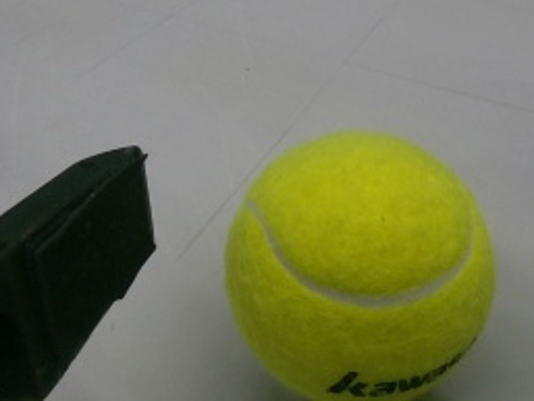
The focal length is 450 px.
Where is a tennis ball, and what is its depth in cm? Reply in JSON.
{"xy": [358, 252], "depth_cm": 8.5}
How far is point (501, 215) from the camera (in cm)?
16.8
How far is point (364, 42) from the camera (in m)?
0.254
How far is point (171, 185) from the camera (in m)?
0.179
